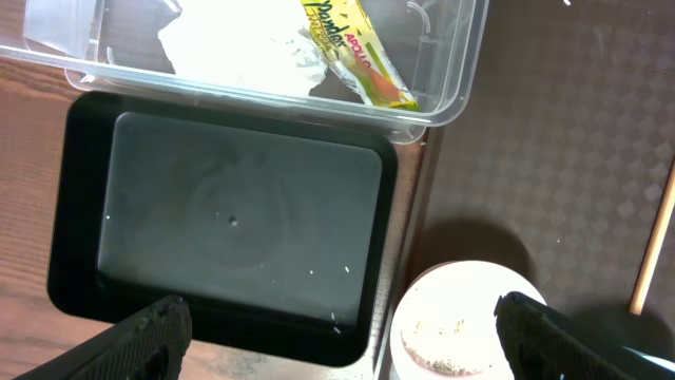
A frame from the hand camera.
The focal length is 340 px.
- Euclidean distance to the black tray near <224, 206> from fingertips: 9.4 inches
- sideways move to the snack wrapper near <345, 38>: right by 0.2 inches
- forward distance from the gripper tips along the gripper's axis to the snack wrapper near <345, 38>: 9.1 inches
- up-down alignment to the snack wrapper near <345, 38>, tool frame: up by 2.4 inches
- sideways alignment to the tissue near <237, 45>: left by 3.2 inches
- the tissue near <237, 45> offset above or below gripper aim (wrist camera): up by 2.2 inches
